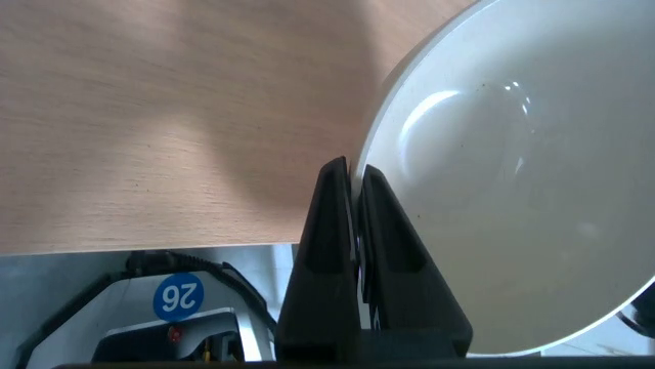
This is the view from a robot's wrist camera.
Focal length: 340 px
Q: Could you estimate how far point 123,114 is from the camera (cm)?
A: 13 centimetres
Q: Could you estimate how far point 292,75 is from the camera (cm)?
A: 17 centimetres
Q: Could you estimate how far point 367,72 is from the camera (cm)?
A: 21 centimetres
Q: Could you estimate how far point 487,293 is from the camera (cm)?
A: 16 centimetres
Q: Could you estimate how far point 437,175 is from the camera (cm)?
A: 16 centimetres
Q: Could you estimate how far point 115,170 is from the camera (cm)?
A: 13 centimetres
